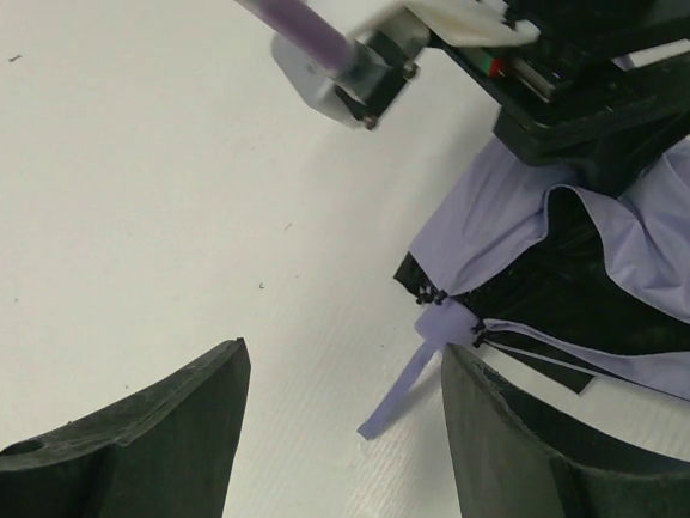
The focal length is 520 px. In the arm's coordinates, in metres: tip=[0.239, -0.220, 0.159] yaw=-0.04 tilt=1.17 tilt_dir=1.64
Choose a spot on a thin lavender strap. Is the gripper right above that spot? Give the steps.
Thin lavender strap: pixel (397, 389)
Going straight down, the gripper lands at: (427, 392)
Gap right in the picture: about -0.016 m
Gap up in the picture: about 0.000 m
Picture right, in the arm's axes = (cos(yaw), sin(yaw)) = (cos(-0.04), sin(-0.04)) = (0.999, -0.040)
Picture up, in the arm's axes = (-sin(yaw), cos(yaw)) = (0.040, 0.999)
Move = gap right * picture right + gap up * picture up = -0.016 * (0.999, -0.040) + 0.000 * (0.040, 0.999) = (-0.016, 0.001) m
New position = tip + move = (0.239, -0.220) + (-0.016, 0.001) = (0.223, -0.219) m
Length of the move = sqrt((-0.016)^2 + 0.001^2) = 0.016 m
Lined up (within 0.02 m)? 0.016 < 0.02, so yes
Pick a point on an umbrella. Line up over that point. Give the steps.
Umbrella: pixel (684, 264)
Going straight down, the gripper lands at: (427, 392)
Gap right in the picture: about 0.122 m
Gap up in the picture: about 0.048 m
Picture right, in the arm's axes = (cos(yaw), sin(yaw)) = (cos(-0.04), sin(-0.04)) = (0.999, -0.040)
Picture up, in the arm's axes = (-sin(yaw), cos(yaw)) = (0.040, 0.999)
Move = gap right * picture right + gap up * picture up = 0.122 * (0.999, -0.040) + 0.048 * (0.040, 0.999) = (0.124, 0.043) m
New position = tip + move = (0.239, -0.220) + (0.124, 0.043) = (0.363, -0.177) m
Length of the move = sqrt(0.124^2 + 0.043^2) = 0.131 m
Lined up before the move (within 0.02 m)? 0.131 >= 0.02, so no
